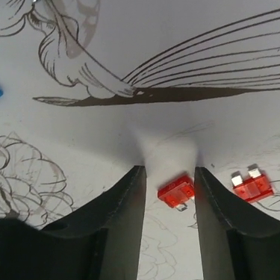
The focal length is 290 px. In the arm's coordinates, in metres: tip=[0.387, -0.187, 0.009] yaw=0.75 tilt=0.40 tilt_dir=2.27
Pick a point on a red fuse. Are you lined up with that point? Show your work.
Red fuse: at (177, 192)
Where the gripper would land: (160, 168)
Offset right in the picture ≈ 0.009 m
Offset up in the picture ≈ -0.012 m
Picture right, in the arm's axes = (cos(yaw), sin(yaw)) = (cos(0.75), sin(0.75)) = (0.732, 0.682)
Picture up, in the arm's axes = (-sin(yaw), cos(yaw)) = (-0.682, 0.732)
Move = offset right · picture right + offset up · picture up = 0.009 · (0.732, 0.682) + (-0.012) · (-0.682, 0.732) = (0.015, -0.003) m
New position = tip + move = (0.387, -0.187) + (0.015, -0.003) = (0.402, -0.190) m
Length of the move = √(0.015² + (-0.003)²) = 0.015 m
Lined up (within 0.02 m)? 0.015 < 0.02, so yes
